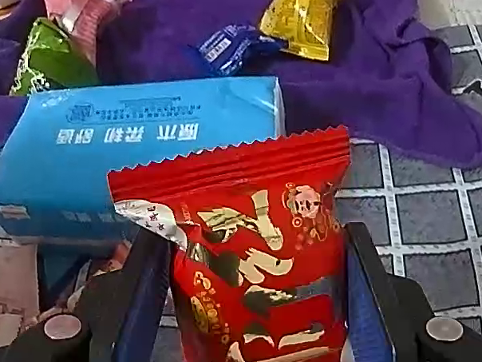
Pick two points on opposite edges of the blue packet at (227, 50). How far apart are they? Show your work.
Real size ≈ 4.9 cm
Endpoints: (201, 64), (263, 33)
Size in pixels = √((263 − 201)² + (64 − 33)²) = 69 px
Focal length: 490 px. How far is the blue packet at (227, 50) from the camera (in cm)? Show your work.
Depth = focal length × real size / size in pixels = 490 × 4.9 / 69 = 34.8 cm
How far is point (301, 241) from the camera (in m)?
0.10
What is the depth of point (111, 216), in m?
0.22
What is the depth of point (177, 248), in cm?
10.1
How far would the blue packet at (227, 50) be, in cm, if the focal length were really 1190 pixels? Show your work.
Depth = focal length × real size / size in pixels = 1190 × 4.9 / 69 = 84.5 cm
